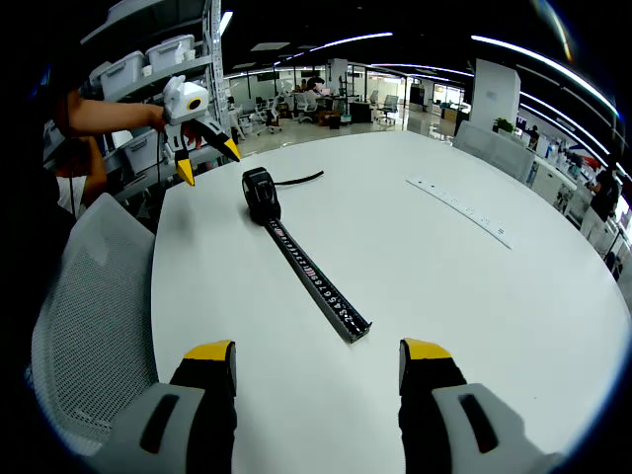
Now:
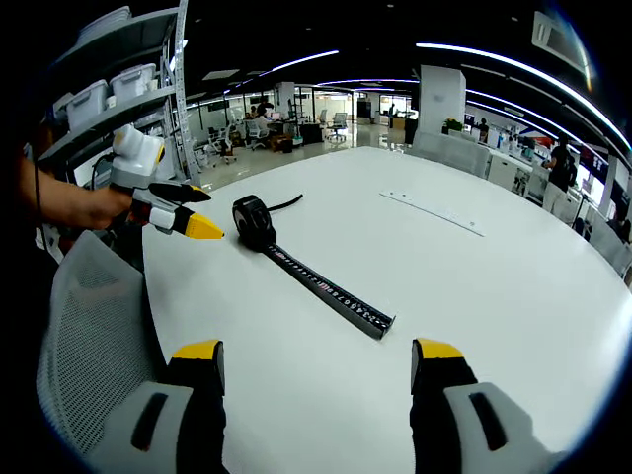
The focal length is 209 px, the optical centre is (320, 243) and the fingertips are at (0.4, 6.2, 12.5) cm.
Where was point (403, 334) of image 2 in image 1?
[379, 343]
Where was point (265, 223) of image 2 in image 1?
[268, 197]
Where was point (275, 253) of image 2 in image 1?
[274, 228]
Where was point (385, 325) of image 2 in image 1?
[359, 330]
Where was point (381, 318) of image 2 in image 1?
[357, 320]
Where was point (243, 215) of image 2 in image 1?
[248, 187]
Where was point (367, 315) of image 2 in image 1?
[344, 313]
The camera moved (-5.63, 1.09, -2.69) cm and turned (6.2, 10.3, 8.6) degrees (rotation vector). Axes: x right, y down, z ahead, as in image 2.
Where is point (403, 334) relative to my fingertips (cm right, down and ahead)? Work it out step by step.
Match in image 1: (379, 343)
Lens distortion: too large to triangulate
Depth by eye ≈ 21.8 cm
Right of the camera ≈ 9.9 cm
Down from the camera ≈ 10.8 cm
From the fingertips = (right, down, depth) − fingertips = (9.9, 10.8, 21.8) − (0.4, 6.2, 12.5) = (9.5, 4.6, 9.3) cm
Between the fingers? no
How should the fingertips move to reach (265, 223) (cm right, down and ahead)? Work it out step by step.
Match in image 1: (268, 197)
Lens distortion: small
Without the rotation = (268, 197) rotated by (-6.2, -10.3, -8.6) degrees = (222, 230)
Parallax in x = 222 − 265 = -43 px
Pixels from centre = 222 − 320 = -98 px
Depth = (focal length × move right − pixels from centre × move ahead) / parallax = (209 × (-5.63) − (-98) × (-2.69)) / (-43) = (-1176.67 − 263.62) / (-43) = -1440.29 / (-43) = 33.5 cm
Right of the camera ≈ -9.0 cm
Down from the camera ≈ -3.3 cm
From the fingertips = (right, down, depth) − fingertips = (-9.0, -3.3, 33.5) − (0.4, 6.2, 12.5) = (-9.4, -9.5, 21.0) cm
Between the fingers? no
